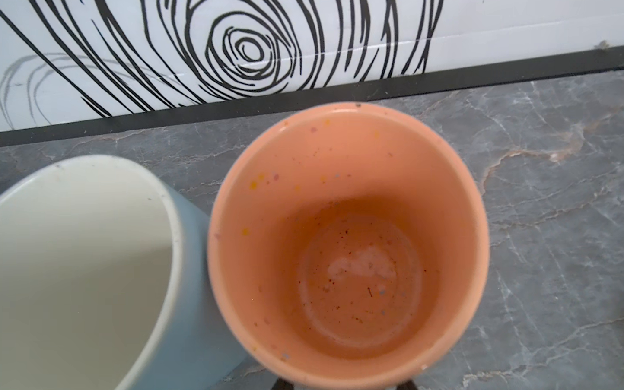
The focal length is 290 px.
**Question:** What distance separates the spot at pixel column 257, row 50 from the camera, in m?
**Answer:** About 0.254 m.

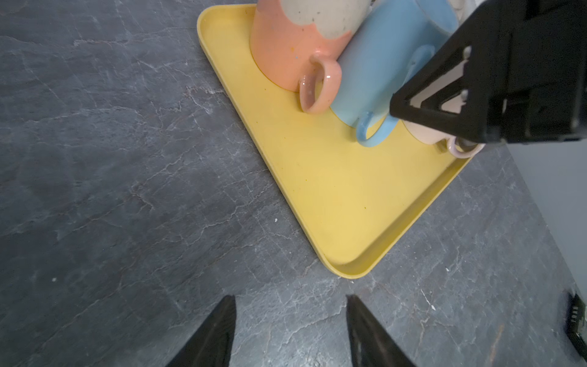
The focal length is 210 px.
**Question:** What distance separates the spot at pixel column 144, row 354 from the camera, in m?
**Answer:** About 0.123 m.

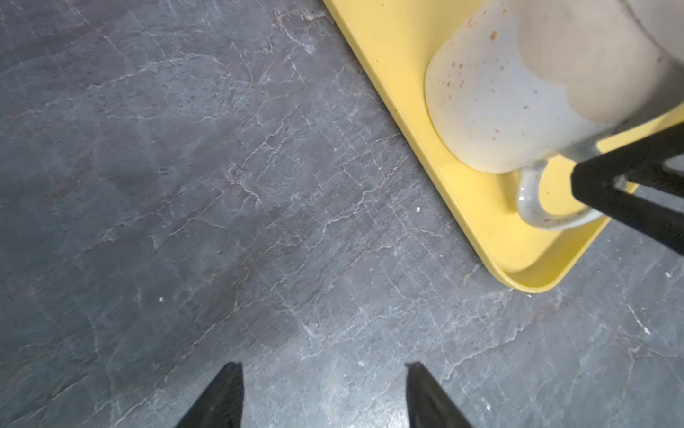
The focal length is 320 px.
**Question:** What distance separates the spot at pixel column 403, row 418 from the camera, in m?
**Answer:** About 0.167 m.

